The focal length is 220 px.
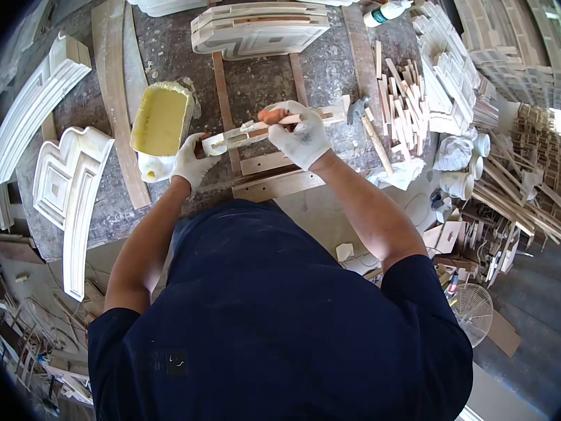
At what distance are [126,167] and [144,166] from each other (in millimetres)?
116

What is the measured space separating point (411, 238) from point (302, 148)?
0.742 ft

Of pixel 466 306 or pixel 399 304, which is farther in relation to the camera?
pixel 466 306

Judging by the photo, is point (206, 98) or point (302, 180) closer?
point (206, 98)

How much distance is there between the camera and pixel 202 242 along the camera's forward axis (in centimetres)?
32.2

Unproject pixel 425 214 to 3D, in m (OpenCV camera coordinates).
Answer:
(1.665, 0.059, 2.103)

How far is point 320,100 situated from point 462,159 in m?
2.06

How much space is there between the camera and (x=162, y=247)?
0.37 m

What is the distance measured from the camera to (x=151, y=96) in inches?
16.12

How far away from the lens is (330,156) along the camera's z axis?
1.067ft

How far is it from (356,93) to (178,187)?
65.0 cm

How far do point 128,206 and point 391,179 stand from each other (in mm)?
1420

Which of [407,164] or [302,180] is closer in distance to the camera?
[302,180]

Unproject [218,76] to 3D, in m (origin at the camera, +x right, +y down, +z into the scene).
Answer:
(-0.179, -0.369, 0.502)

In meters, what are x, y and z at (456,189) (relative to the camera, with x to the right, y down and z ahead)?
(1.881, -0.219, 1.753)

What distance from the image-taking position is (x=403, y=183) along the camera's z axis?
4.055 feet

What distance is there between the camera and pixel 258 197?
629 mm

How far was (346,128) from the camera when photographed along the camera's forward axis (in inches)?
26.86

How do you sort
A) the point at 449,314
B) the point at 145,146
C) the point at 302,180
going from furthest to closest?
1. the point at 302,180
2. the point at 145,146
3. the point at 449,314

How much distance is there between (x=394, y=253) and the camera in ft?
1.07

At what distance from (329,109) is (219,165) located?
0.34 metres

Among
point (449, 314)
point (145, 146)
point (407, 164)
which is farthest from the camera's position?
point (407, 164)

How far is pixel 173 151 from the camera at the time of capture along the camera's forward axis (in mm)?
520
